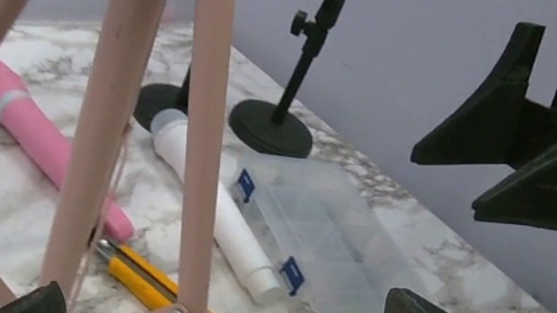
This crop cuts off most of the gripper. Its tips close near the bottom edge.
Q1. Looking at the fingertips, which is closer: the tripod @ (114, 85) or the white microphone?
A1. the tripod

